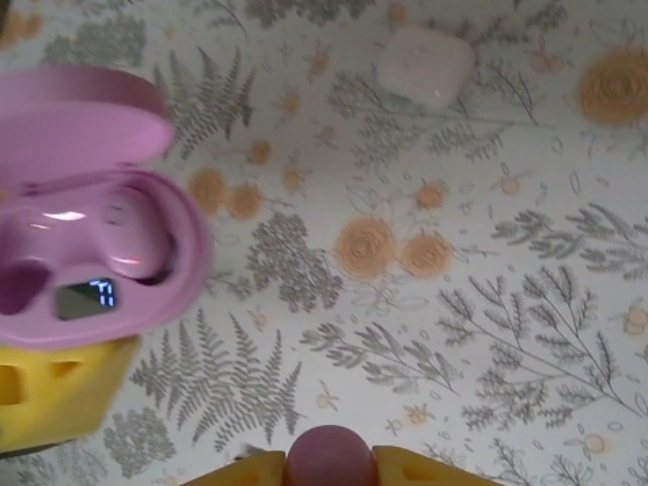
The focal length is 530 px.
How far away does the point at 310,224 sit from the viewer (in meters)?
0.373

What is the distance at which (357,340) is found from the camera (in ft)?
1.119

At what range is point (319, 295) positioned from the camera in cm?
36.0

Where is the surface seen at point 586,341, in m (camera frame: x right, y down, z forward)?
(0.141, 0.053, 0.282)

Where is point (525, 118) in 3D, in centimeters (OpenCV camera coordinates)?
(12.0, -7.4, 32.0)

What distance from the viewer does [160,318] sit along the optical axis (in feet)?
0.400

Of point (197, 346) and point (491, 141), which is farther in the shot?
point (197, 346)

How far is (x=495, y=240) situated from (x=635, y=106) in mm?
103

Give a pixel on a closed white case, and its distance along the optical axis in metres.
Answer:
(427, 65), 0.332 metres

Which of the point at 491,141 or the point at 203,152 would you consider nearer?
the point at 491,141

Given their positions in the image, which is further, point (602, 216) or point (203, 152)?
point (203, 152)

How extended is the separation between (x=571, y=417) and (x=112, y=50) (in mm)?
489

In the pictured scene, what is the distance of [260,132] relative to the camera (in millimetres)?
408

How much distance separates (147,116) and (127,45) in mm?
448

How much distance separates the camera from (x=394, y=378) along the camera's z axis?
1.067 feet

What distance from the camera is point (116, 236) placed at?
11.6 centimetres

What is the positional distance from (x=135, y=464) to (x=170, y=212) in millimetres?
355

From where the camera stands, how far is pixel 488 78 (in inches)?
13.18
